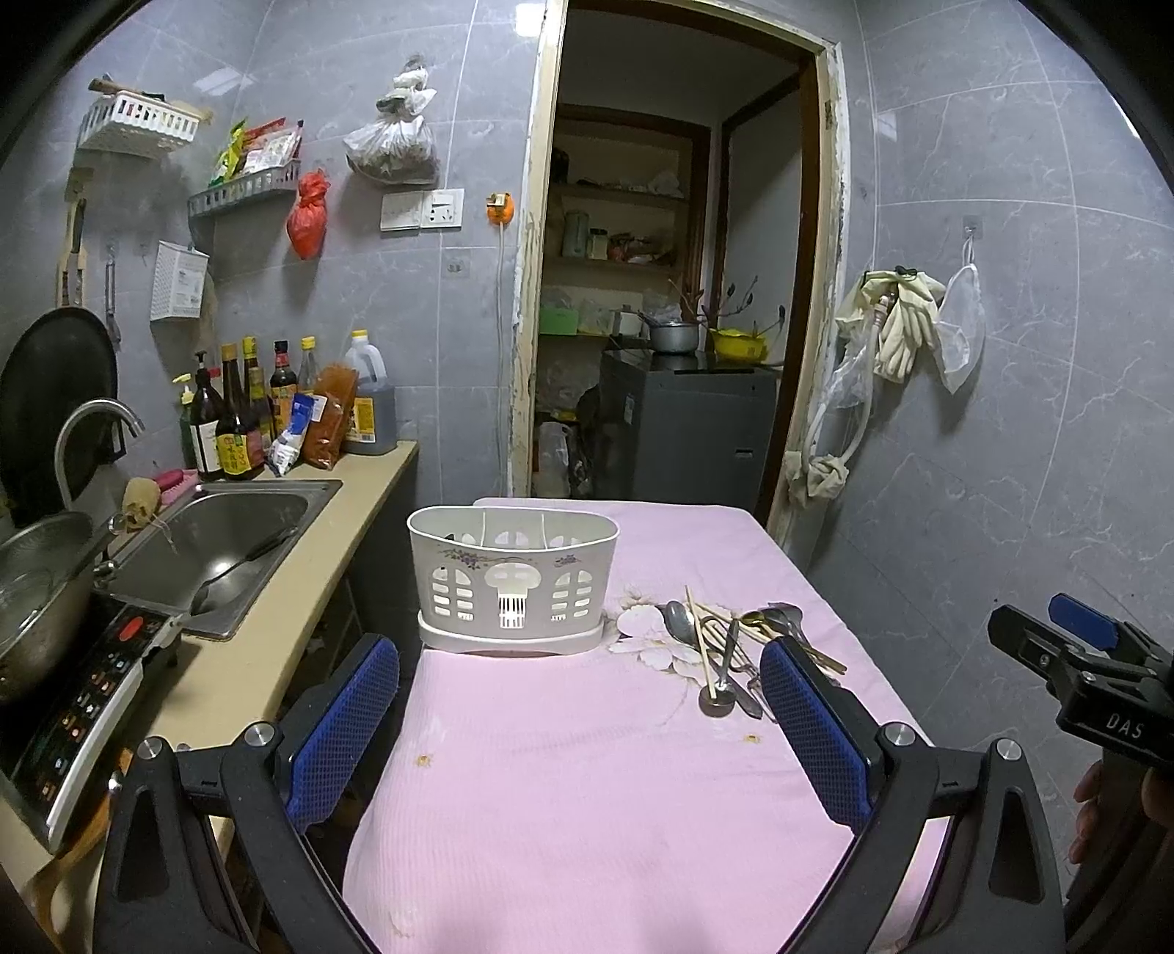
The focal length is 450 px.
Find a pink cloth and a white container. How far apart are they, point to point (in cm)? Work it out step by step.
Pink cloth: pixel (556, 803), depth ≈ 28.0 cm
White container: pixel (503, 577), depth ≈ 37.5 cm
Offset in the image plane ≈ 16.3 cm
Depth offset = 37.5 - 28.0 = 9.5 cm
Total distance = √(offset in the image plane² + depth offset²) = √(16.3² + 9.5²) = 18.9 cm
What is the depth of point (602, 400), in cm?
171.4
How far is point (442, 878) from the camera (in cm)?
21.2
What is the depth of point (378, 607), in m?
1.113
